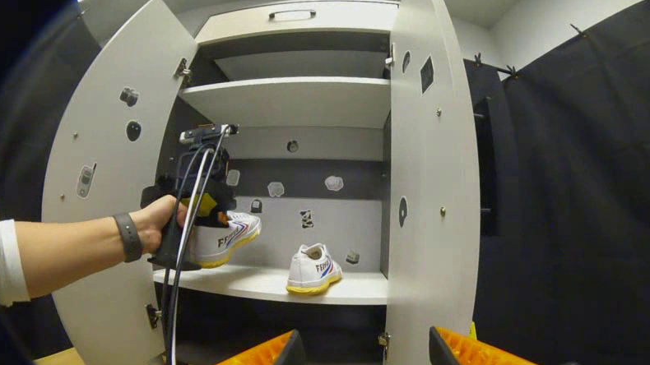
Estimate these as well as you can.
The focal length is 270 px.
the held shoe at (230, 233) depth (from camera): 422 mm.
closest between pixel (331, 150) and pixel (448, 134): Pixel (448, 134).
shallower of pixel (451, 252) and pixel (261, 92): Pixel (451, 252).
